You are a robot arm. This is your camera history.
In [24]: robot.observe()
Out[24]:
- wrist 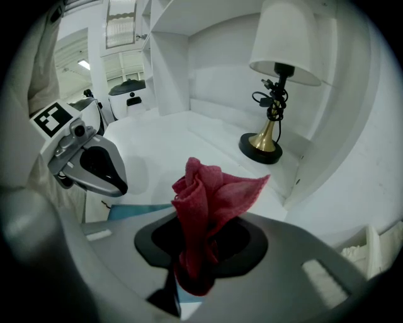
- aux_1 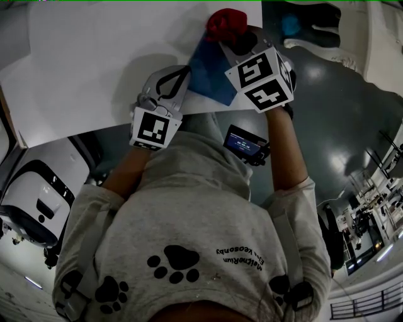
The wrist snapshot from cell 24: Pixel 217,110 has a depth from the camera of 463 mm.
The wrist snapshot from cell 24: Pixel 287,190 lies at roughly 162 mm from the camera.
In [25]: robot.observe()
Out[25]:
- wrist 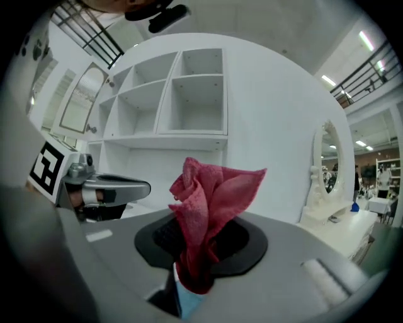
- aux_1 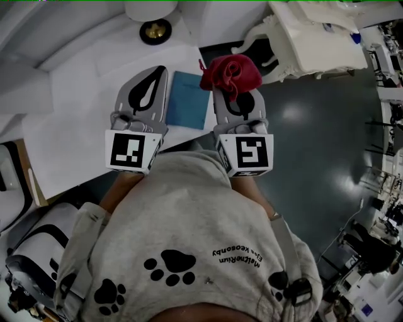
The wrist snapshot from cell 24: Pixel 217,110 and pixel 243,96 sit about 155 mm from each other.
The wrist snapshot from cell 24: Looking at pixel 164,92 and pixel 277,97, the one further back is pixel 164,92.
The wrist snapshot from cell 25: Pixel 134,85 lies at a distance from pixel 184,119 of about 481 mm.
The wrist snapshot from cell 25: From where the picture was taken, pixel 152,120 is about 580 mm away.
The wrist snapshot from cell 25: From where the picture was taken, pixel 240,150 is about 543 mm away.
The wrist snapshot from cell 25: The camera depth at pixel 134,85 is 493 mm.
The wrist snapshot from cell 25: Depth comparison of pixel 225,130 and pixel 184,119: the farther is pixel 184,119.
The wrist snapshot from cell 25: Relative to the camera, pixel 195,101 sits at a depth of 476 mm.
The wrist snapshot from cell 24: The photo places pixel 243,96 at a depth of 345 mm.
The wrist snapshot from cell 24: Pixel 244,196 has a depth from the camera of 74 mm.
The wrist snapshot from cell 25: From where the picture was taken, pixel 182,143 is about 411 mm away.
